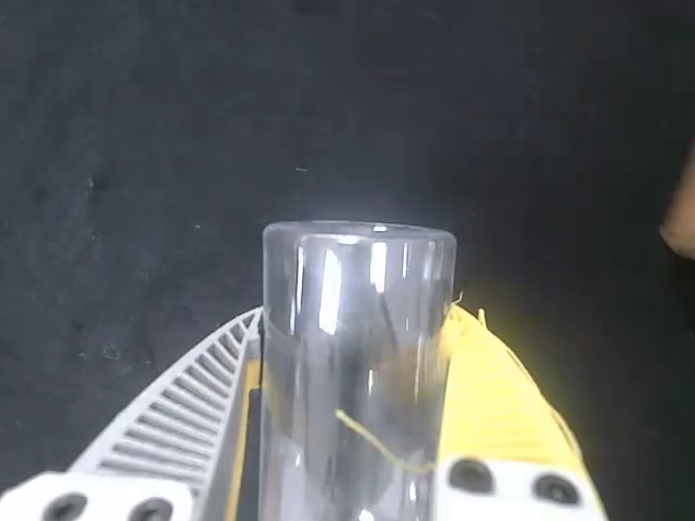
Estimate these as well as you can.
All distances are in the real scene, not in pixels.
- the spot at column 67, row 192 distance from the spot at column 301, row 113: 101 mm
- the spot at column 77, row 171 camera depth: 198 mm
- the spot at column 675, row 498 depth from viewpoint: 207 mm
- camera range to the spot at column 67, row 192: 199 mm
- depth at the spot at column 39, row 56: 191 mm
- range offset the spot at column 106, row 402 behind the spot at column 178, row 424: 123 mm
